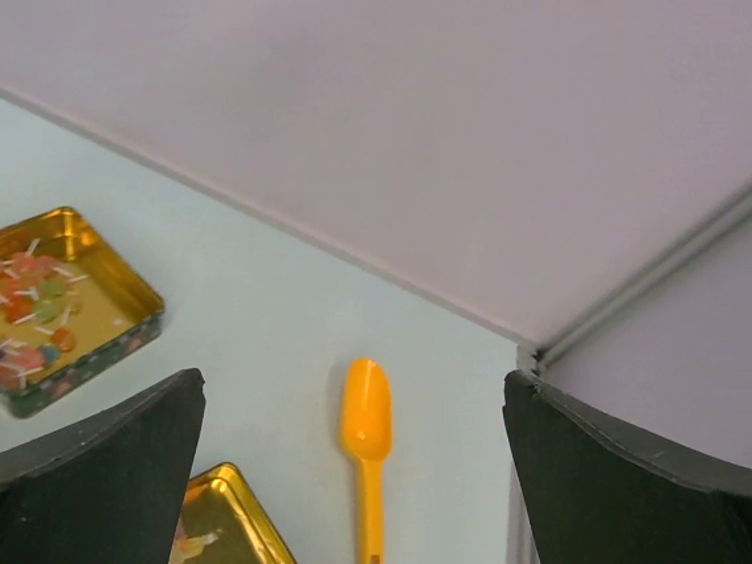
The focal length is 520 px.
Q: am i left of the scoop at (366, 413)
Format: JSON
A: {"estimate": true}
